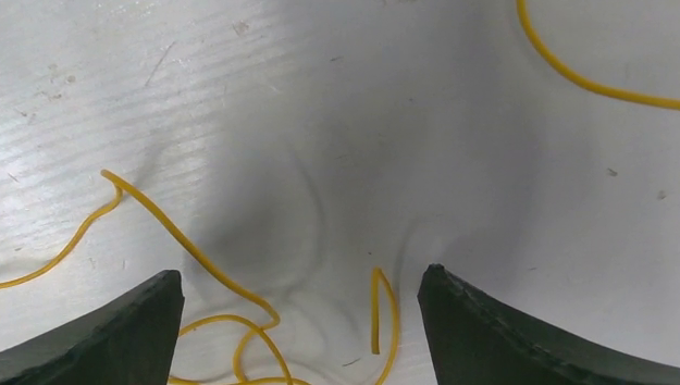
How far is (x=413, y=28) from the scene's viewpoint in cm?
13.2

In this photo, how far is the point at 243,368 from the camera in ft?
0.565

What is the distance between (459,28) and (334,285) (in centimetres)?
8.7

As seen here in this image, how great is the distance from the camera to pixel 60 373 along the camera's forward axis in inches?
2.77

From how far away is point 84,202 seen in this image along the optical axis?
5.92 inches

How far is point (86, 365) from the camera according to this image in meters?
0.079

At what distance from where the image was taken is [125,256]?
15.7 centimetres

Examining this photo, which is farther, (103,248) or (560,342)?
(103,248)

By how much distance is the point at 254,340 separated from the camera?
0.168 m

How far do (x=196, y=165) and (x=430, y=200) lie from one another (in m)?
0.074

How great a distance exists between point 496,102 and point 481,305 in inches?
2.37

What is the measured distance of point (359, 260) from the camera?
156mm

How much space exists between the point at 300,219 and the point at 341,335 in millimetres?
47

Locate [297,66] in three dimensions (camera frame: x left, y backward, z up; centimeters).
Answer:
(1.2, -13.6, 3.6)

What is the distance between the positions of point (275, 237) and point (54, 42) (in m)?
0.088

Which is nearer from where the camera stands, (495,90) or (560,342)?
(560,342)

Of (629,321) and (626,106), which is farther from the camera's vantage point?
(629,321)

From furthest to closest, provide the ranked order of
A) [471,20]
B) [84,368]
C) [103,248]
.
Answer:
[103,248], [471,20], [84,368]

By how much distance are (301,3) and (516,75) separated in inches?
2.45

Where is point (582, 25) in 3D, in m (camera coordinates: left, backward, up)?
(-0.064, -0.132, 0.044)

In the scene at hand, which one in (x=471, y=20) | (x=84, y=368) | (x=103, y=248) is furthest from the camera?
(x=103, y=248)

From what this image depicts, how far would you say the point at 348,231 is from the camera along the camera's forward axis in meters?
0.153

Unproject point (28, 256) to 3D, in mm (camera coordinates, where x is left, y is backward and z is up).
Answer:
(111, -157, -22)
